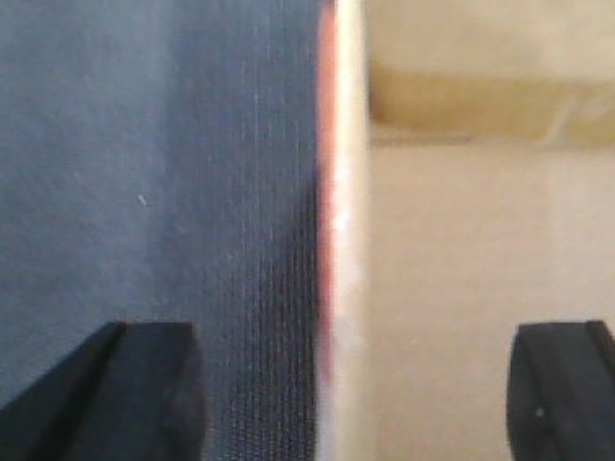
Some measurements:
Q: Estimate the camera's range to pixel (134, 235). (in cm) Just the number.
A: 28.3
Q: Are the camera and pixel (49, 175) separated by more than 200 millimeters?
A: Yes.
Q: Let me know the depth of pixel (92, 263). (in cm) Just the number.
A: 28.2
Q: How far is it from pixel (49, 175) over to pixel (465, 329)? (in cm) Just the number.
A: 15.5
